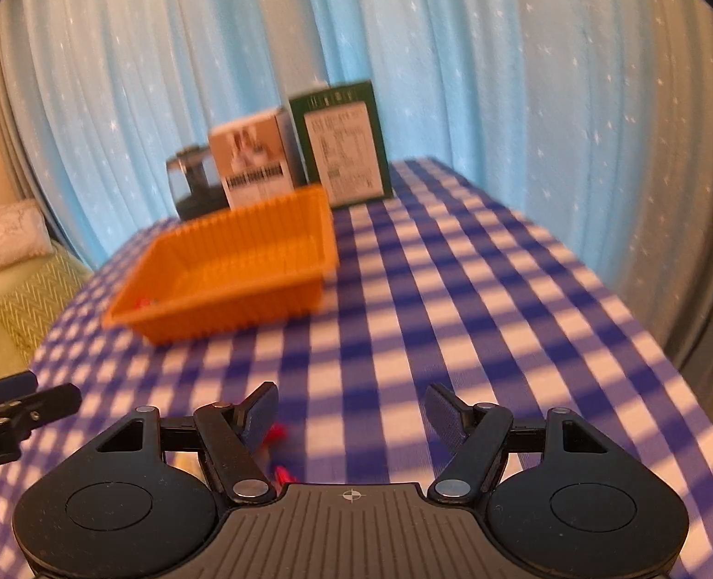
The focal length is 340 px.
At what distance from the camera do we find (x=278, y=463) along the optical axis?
0.707ft

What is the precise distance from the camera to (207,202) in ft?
2.10

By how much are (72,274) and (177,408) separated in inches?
49.12

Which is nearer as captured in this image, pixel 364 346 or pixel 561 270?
pixel 364 346

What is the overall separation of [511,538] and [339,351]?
0.862ft

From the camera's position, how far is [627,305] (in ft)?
3.11

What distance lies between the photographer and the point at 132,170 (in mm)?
936

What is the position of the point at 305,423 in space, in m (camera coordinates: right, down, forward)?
(-0.038, 0.100, 0.242)

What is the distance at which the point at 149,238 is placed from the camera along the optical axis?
2.321ft

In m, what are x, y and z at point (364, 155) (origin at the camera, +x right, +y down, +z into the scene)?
(0.013, -0.210, 0.510)

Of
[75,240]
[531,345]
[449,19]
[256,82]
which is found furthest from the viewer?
[75,240]

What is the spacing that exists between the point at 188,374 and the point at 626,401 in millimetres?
387

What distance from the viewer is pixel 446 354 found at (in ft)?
0.89

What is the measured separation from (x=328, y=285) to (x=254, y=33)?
0.80 metres

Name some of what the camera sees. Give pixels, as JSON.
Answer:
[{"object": "red snack", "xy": [145, 302]}]

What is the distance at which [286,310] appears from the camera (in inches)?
13.61

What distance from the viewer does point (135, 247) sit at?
26.87 inches

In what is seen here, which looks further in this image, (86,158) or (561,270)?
(86,158)
